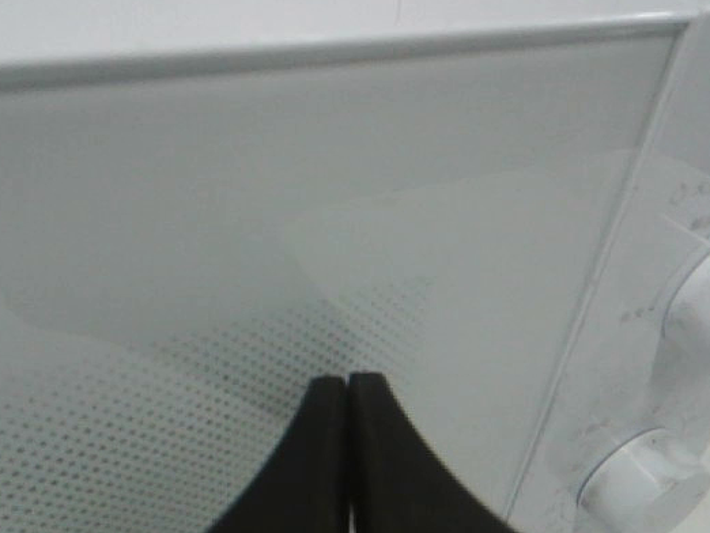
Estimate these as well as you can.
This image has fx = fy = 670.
Range to pixel (332, 371) in centimeters? Answer in JSON.
Answer:
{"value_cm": 12.9}
What is the depth value of the microwave door located at (185, 205) in centimeters? Answer in JSON.
Answer:
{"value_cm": 9.7}
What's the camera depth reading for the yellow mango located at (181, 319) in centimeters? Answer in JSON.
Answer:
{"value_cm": null}
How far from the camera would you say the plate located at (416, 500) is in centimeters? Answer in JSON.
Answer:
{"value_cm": null}
